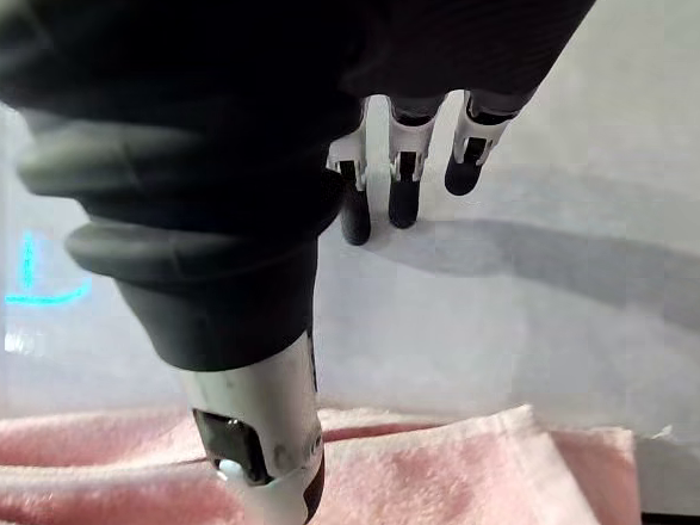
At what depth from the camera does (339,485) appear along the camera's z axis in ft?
0.556

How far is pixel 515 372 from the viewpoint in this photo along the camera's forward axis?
0.637 feet

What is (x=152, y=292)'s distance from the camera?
0.056 m

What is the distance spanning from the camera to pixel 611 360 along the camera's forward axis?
0.196 m

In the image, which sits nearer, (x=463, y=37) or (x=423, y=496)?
(x=463, y=37)

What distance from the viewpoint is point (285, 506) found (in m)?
0.083

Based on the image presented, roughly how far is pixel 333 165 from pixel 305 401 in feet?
0.288

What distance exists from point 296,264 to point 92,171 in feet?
0.099

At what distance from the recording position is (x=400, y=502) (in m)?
0.166

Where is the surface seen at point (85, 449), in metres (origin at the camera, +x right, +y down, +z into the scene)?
(-0.142, 0.100, 0.189)

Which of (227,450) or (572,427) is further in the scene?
(572,427)

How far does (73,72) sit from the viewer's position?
0.039 m

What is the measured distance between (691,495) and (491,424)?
0.148 meters

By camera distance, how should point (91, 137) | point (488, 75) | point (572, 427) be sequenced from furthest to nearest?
point (572, 427) > point (488, 75) > point (91, 137)

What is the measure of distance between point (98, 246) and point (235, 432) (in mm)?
41

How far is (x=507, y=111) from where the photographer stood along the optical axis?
0.101m

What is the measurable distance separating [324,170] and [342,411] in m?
0.164

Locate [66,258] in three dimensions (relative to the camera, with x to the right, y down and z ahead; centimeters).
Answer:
(-14.2, -0.2, 18.0)

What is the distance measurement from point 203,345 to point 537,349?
186 millimetres

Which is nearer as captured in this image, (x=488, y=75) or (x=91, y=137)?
(x=91, y=137)

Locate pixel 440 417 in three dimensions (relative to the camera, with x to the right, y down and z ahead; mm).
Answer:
(50, 85, 196)

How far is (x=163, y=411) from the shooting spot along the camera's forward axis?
0.191 meters

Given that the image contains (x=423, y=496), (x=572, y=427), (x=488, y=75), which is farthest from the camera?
(x=572, y=427)
